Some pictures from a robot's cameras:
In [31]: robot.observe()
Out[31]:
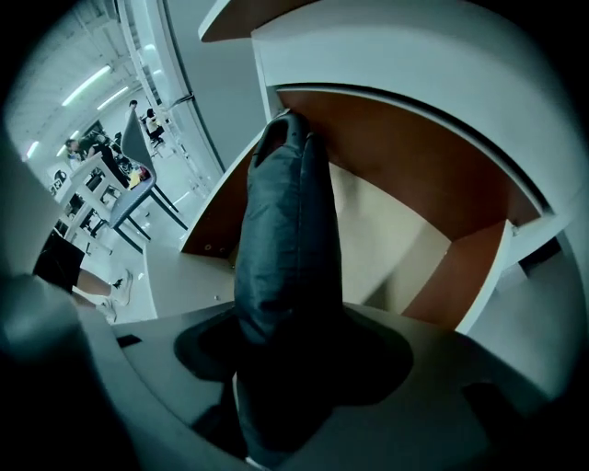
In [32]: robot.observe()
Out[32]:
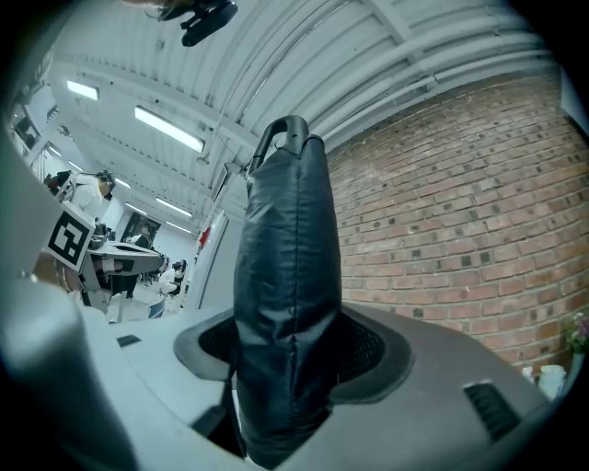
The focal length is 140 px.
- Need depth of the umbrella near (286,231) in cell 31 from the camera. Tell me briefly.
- About 90 mm.
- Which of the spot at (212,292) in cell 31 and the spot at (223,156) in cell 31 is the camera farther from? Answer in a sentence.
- I'd go with the spot at (223,156) in cell 31.
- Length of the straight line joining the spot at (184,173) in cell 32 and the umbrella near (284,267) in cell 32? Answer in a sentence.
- I get 3782 mm.
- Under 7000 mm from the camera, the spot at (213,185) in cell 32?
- yes
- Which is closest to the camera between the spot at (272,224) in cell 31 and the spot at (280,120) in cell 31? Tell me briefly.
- Should be the spot at (272,224) in cell 31.
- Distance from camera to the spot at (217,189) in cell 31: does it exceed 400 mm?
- no
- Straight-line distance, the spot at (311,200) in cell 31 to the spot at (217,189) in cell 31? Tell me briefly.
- Roughly 147 mm.
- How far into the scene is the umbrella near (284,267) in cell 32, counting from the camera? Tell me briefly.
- Close to 75 mm.
